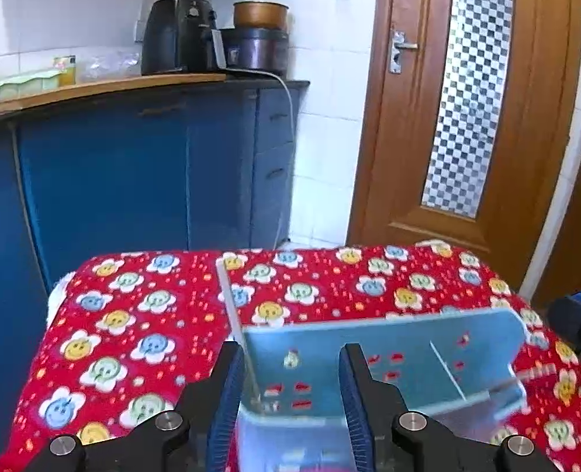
### In three-dimensional space, how far apart are point [299, 410] and point [552, 163]?
4.9 feet.

### Depth to point [270, 76], please.
4.1 feet.

### Is point [552, 163] nearer the camera than point [299, 410], or is it the reverse?
Point [299, 410].

### What is the depth value of point [271, 229]?
5.2 feet.

### Give me the range from the camera to point [365, 107].
4.7 feet.

### So how far is point [365, 107] from point [270, 76]?
1.4 feet.

### How far does point [229, 204] lie from the point of view of this shot?
3.9 feet.

### If you measured straight from point [271, 229] to point [535, 201] with a ruler, what would you get?
3.8 feet.

